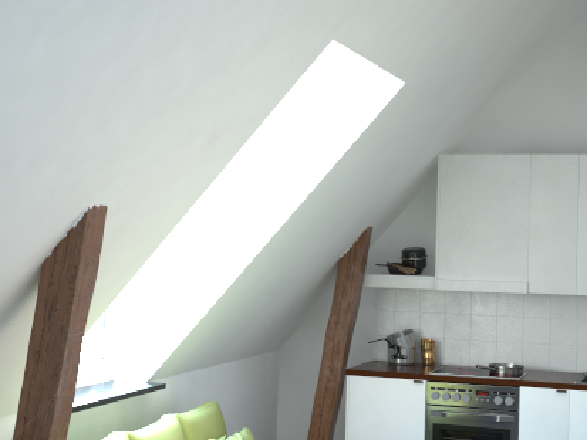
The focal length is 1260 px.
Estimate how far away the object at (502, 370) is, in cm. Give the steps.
Opposite edges: (474, 366), (524, 366)
Real size ≈ 32.6 cm
Apparent size = 524 − 474 = 50 px
Depth = focal length × real size / apparent size = 1260 × 32.6 / 50 = 821.5 cm
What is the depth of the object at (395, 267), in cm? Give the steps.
Opposite edges: (377, 266), (420, 268)
Real size ≈ 29.5 cm
Apparent size = √((420 − 377)² + (268 − 266)²) = 43 px
Depth = focal length × real size / apparent size = 1260 × 29.5 / 43 = 864.4 cm
